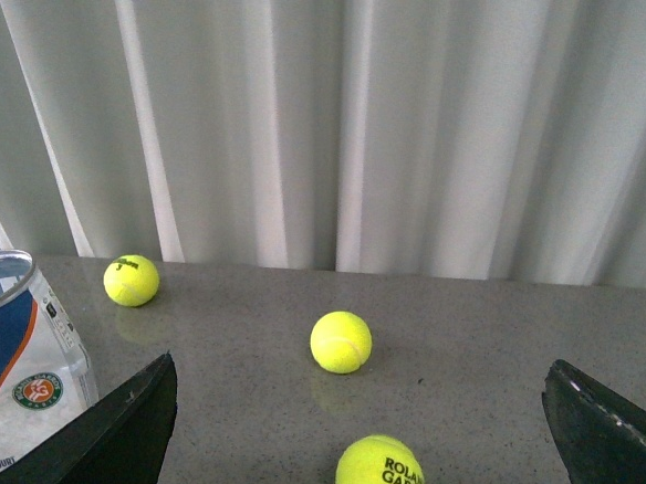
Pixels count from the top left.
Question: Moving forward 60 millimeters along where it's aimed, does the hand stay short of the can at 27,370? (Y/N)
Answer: Y

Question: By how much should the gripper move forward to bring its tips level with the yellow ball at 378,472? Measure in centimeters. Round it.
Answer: 13 centimeters

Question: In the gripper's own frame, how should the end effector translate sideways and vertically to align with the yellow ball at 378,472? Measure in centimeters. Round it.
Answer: 4 centimeters right; 22 centimeters down

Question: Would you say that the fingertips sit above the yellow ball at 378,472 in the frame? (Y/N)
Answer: Y

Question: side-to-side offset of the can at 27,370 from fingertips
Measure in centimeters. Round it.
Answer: 17 centimeters left

